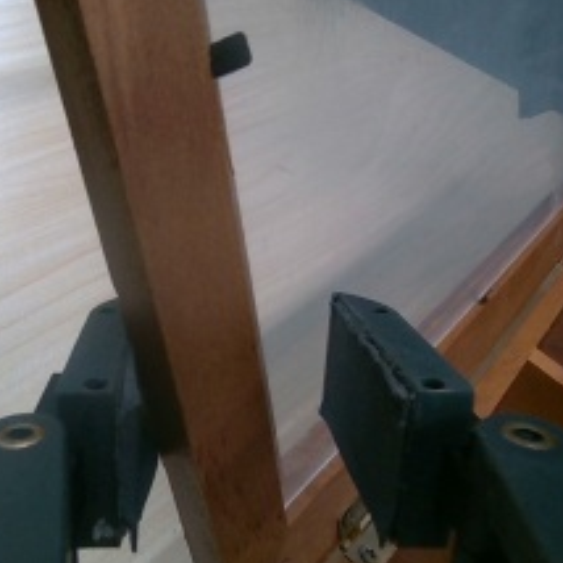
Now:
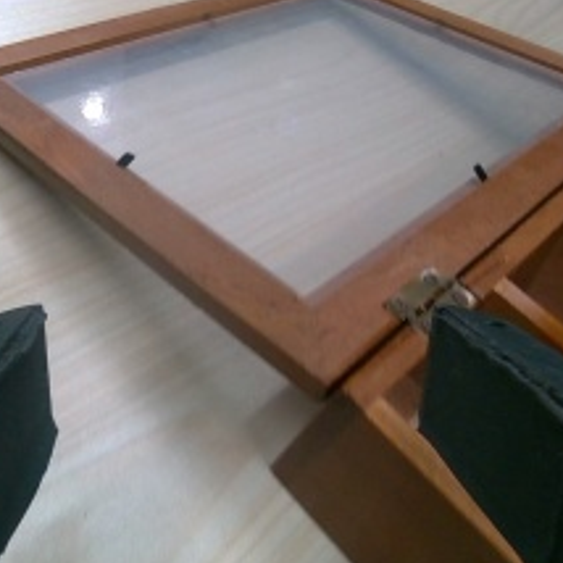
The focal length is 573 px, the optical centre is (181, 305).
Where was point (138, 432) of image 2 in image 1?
out of view
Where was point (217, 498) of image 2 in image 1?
out of view
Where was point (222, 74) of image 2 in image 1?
hidden
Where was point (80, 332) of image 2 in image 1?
out of view
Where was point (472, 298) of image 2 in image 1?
hidden
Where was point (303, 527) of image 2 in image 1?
out of view
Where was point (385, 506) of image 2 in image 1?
out of view
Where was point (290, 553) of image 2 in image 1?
out of view
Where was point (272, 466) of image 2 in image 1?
out of view
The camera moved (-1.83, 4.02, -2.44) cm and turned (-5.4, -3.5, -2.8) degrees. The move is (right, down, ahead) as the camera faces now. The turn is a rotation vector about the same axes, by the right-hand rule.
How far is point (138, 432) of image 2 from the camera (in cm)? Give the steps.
Match in image 1: out of view, so can't triangulate
Depth by eye ≈ 16.7 cm
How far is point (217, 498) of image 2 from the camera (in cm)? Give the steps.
Match in image 1: out of view, so can't triangulate
Depth by eye ≈ 16.0 cm
